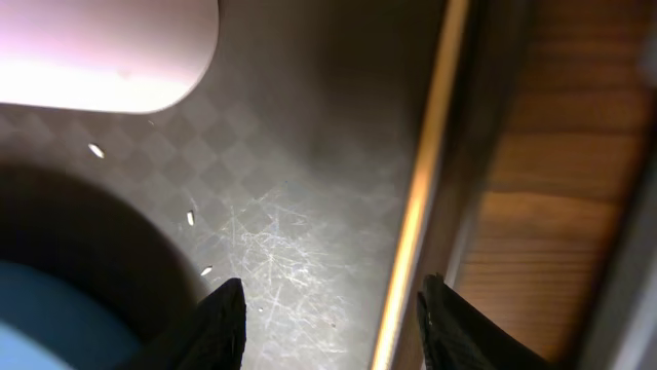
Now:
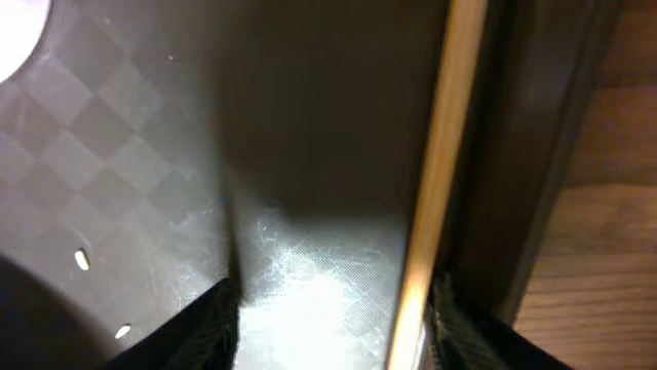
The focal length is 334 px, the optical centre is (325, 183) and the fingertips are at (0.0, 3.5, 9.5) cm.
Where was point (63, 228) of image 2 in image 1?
[182, 196]
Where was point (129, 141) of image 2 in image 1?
[237, 143]
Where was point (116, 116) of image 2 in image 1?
[232, 129]
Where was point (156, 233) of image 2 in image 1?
[241, 204]
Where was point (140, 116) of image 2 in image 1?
[245, 131]
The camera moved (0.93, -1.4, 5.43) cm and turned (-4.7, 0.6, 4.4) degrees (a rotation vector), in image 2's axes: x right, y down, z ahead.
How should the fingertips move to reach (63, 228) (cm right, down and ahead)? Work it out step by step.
Same point in image 1: (182, 196)
Lens distortion: small
Without the rotation = (182, 196) rotated by (4.7, -0.6, -4.4) degrees = (178, 180)
Disparity in x = 178 - 63 = 115 px
Pixels from centre = 178 - 325 = -147 px
Depth = (focal length · move right - pixels from centre · move ahead) / disparity = (334 · 0.93 - (-147) · 5.43) / 115 = (310.62 - (-798.21)) / 115 = 1108.83 / 115 = 9.6 cm
Right of the camera = (x - centre x) · depth / focal length = (63 - 325) · 9.6 / 334 = -7.5 cm
Down from the camera = (y - centre y) · depth / focal length = (228 - 183) · 9.6 / 334 = 1.3 cm
Offset = (right, down, depth) - fingertips = (-7.5, 1.3, 9.6) - (0.0, 3.5, 9.5) = (-7.5, -2.2, 0.1) cm
Is that point where the fingertips would close? no
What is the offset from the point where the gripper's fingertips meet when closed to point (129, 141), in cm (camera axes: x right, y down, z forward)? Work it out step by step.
Same point in image 1: (237, 143)
Lens distortion: small
Without the rotation = (237, 143) rotated by (4.7, -0.6, -4.4) degrees = (228, 122)
Disparity in x = 228 - 129 = 99 px
Pixels from centre = 228 - 325 = -97 px
Depth = (focal length · move right - pixels from centre · move ahead) / disparity = (334 · 0.93 - (-97) · 5.43) / 99 = (310.62 - (-526.71)) / 99 = 837.33 / 99 = 8.5 cm
Right of the camera = (x - centre x) · depth / focal length = (129 - 325) · 8.5 / 334 = -5.0 cm
Down from the camera = (y - centre y) · depth / focal length = (141 - 183) · 8.5 / 334 = -1.1 cm
Offset = (right, down, depth) - fingertips = (-5.0, -1.1, 8.5) - (0.0, 3.5, 9.5) = (-5.0, -4.6, -1.0) cm
Is that point where the fingertips would close? no
